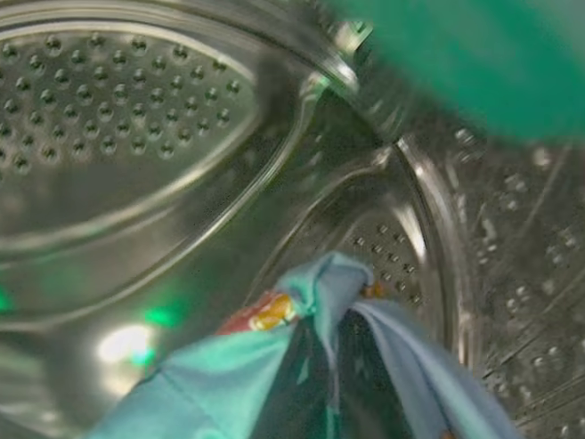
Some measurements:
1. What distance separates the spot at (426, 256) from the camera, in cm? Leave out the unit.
33.9
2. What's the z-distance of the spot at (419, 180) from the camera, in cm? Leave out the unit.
32.3
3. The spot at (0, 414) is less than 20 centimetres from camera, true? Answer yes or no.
no
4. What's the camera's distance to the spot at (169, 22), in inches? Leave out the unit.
12.0
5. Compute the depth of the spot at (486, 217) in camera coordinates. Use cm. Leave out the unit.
29.0
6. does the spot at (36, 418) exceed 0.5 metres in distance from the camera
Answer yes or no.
no
